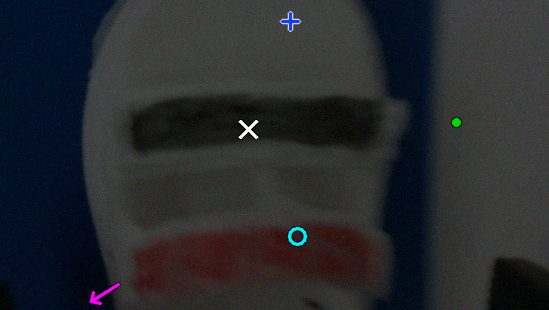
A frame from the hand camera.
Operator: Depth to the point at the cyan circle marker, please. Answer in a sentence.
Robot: The distance between the lens and the point at the cyan circle marker is 10.3 cm.
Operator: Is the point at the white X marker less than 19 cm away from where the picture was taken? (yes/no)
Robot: Yes.
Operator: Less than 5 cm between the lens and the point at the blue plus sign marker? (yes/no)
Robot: No.
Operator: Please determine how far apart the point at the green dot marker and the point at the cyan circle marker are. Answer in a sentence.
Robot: The point at the cyan circle marker lies at a distance from the point at the green dot marker of about 5.8 cm.
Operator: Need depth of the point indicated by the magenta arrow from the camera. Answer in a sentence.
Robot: The camera sees the point indicated by the magenta arrow at a depth of 13.7 cm.
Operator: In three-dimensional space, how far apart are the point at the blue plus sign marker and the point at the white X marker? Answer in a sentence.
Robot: The distance separating the point at the blue plus sign marker and the point at the white X marker is roughly 2.3 cm.
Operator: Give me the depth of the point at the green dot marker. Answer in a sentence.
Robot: The z-distance from the camera to the point at the green dot marker is 14.3 cm.
